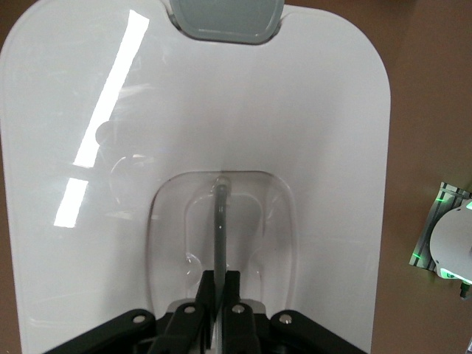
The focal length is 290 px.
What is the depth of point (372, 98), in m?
0.182
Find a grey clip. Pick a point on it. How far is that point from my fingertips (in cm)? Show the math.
Where the fingertips would meet: pixel (220, 288), depth ≈ 16.4 cm
Grey clip: pixel (234, 21), depth ≈ 16.6 cm
Ahead = object depth − fingertip depth = 16.6 − 16.4 = 0.2 cm
Right of the fingertips ≈ 0.8 cm
Down from the fingertips ≈ -15.5 cm
Total distance = √(ahead² + right² + down²) = √(0.2² + 0.8² + (-15.5)²) = 15.5 cm
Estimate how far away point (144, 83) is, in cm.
16.8
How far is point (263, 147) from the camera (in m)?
0.189
